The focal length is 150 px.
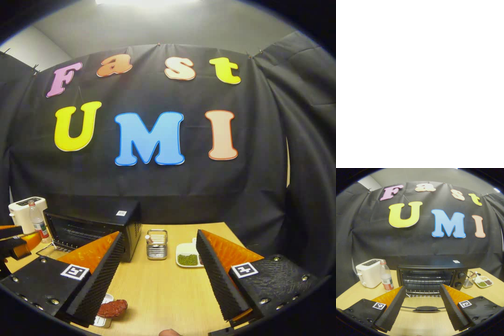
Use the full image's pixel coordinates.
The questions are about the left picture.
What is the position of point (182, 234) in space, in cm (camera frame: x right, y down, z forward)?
(6.9, 34.0, 61.8)

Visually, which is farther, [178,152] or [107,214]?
[178,152]

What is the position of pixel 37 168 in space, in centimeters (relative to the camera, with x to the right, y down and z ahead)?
(-79.1, -0.1, 65.5)

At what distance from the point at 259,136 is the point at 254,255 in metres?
0.81

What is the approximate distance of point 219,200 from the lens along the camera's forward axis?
2.376 feet

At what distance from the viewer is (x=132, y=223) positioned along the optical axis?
470 mm

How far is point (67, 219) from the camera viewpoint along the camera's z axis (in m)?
0.39

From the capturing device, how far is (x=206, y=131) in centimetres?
71.7

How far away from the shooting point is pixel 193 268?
37.6cm

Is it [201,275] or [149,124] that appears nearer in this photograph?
[201,275]

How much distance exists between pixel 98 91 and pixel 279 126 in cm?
107.3

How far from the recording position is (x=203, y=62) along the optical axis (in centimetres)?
71.9

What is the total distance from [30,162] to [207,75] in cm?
125.6

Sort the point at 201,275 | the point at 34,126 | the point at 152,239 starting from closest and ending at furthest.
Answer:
the point at 201,275, the point at 152,239, the point at 34,126

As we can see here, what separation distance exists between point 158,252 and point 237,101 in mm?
919

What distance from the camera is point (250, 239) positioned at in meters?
0.68

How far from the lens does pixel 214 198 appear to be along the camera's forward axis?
0.72 m
